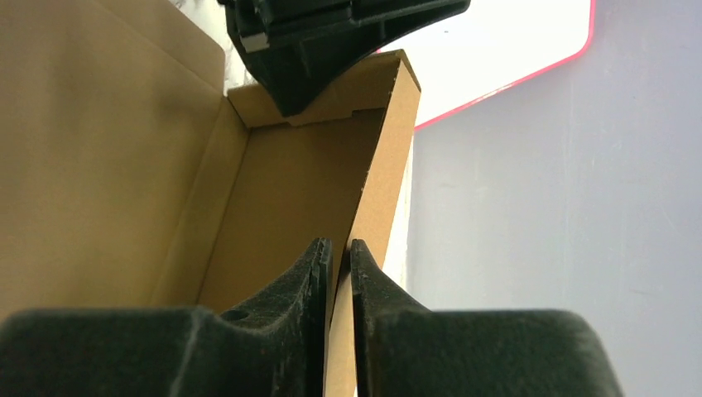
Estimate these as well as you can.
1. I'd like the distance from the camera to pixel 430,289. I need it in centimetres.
61.1 centimetres
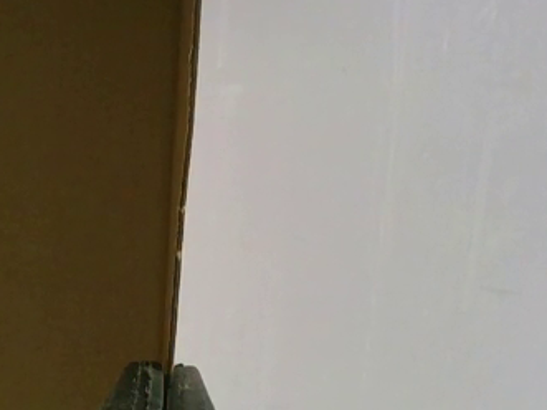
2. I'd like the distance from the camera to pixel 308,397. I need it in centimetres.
55.0 centimetres
